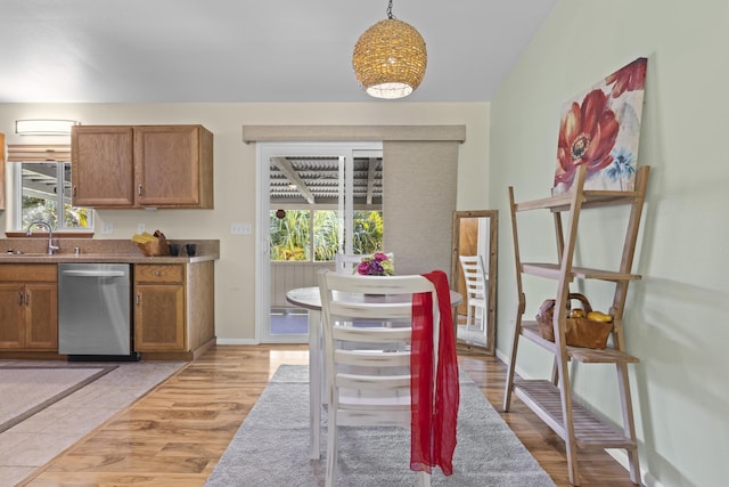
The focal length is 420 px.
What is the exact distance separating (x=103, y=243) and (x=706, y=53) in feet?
15.2

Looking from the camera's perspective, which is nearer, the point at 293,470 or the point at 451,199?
the point at 293,470

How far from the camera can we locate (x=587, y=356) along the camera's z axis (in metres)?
1.71

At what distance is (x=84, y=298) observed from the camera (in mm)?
3436

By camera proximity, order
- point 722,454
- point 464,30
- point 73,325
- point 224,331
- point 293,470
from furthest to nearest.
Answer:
1. point 224,331
2. point 73,325
3. point 464,30
4. point 293,470
5. point 722,454

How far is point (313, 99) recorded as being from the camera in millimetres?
4000

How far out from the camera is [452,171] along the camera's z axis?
4.04 metres

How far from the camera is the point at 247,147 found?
13.5 ft

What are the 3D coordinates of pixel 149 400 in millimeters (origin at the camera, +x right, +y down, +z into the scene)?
(-1382, 1012, 2682)

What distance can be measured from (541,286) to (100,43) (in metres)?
3.51

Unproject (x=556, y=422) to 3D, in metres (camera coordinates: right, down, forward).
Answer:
(0.87, 0.81, 1.89)

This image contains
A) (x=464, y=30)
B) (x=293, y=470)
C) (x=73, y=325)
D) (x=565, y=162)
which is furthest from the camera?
(x=73, y=325)

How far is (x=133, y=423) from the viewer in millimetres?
2354

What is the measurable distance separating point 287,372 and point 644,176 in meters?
2.66

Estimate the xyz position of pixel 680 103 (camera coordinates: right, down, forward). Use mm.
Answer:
(1191, -528, 1569)

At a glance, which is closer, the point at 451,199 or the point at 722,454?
the point at 722,454

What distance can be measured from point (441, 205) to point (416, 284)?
274 centimetres

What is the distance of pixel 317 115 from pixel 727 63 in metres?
3.24

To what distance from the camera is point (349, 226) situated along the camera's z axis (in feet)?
13.7

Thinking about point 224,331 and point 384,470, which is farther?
point 224,331

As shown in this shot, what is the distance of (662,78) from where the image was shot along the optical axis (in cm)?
167

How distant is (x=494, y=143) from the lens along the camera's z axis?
387 centimetres

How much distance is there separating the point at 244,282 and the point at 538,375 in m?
2.74
